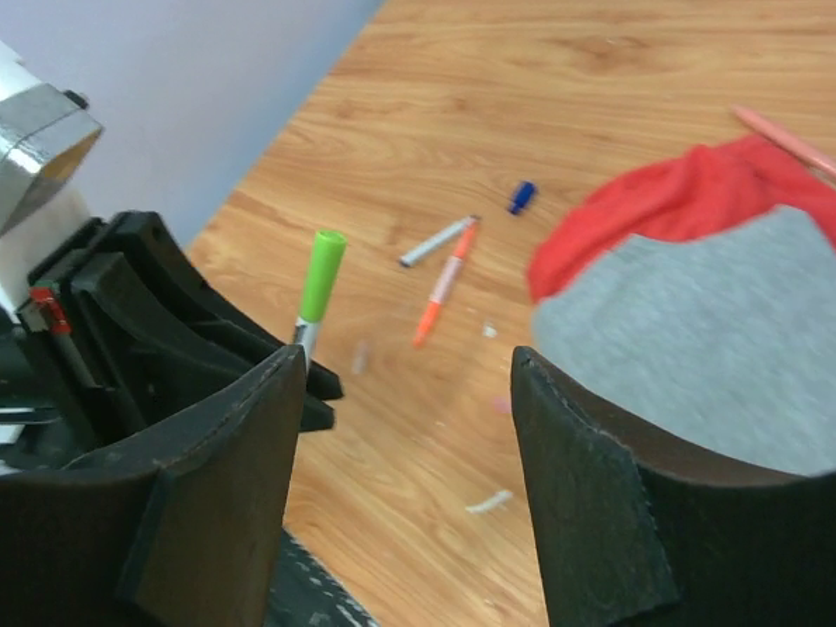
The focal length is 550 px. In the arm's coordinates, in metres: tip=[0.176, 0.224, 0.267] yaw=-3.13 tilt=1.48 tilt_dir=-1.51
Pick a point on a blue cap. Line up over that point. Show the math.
Blue cap: at (521, 196)
Where the gripper would land: (580, 532)
Error right in the picture ≈ -0.003 m
Error up in the picture ≈ 0.287 m
Picture right, in the arm's axes = (cos(yaw), sin(yaw)) = (cos(-3.13), sin(-3.13)) = (-1.000, -0.012)
Picture up, in the arm's axes = (-sin(yaw), cos(yaw)) = (0.012, -1.000)
Move = error right * picture right + error up * picture up = -0.003 * (-1.000, -0.012) + 0.287 * (0.012, -1.000) = (0.006, -0.287) m
Target = tip + move = (0.176, 0.224) + (0.006, -0.287) = (0.182, -0.063) m
Distance to move = sqrt(0.006^2 + (-0.287)^2) = 0.287 m
Already lined up (within 0.02 m)? 0.287 >= 0.02, so no
